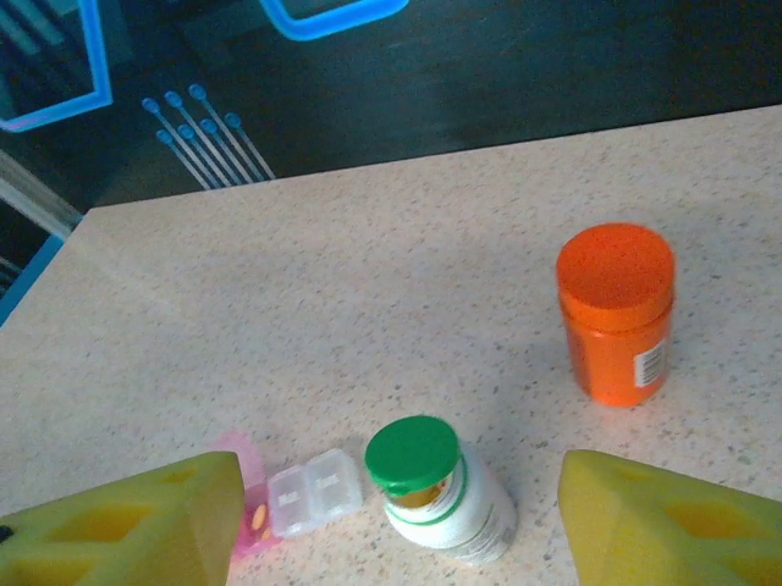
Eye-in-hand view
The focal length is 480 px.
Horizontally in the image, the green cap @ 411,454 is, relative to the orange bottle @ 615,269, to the left.
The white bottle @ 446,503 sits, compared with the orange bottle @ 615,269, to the left in the photo.
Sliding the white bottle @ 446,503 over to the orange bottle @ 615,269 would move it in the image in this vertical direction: up.
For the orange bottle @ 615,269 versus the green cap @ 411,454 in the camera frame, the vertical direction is up.
